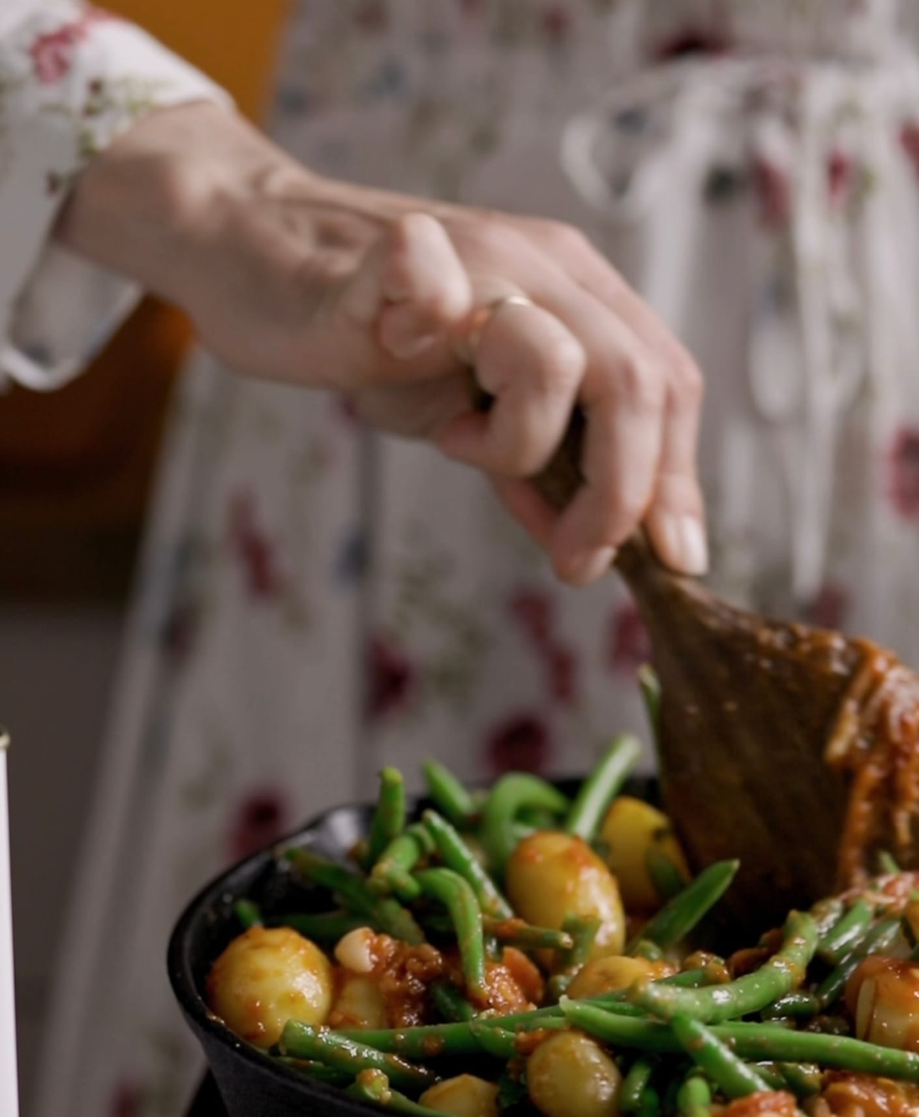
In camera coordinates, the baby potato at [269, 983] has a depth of 49 cm.
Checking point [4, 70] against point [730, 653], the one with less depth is point [730, 653].
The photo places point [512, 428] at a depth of 59 cm.
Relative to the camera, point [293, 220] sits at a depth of 64 cm.
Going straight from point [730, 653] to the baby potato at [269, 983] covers 15 cm.
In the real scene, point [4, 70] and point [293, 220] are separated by 11 cm, point to point.
